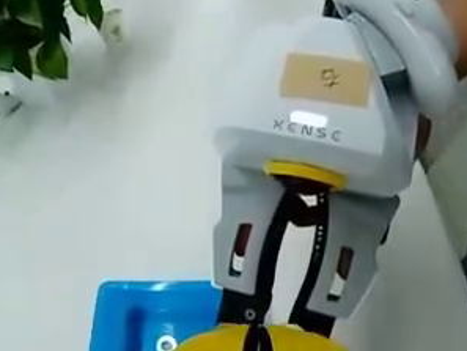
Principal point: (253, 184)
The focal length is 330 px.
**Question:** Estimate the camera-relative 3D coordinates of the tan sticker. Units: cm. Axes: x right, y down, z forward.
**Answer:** [1.8, -2.7, 8.7]

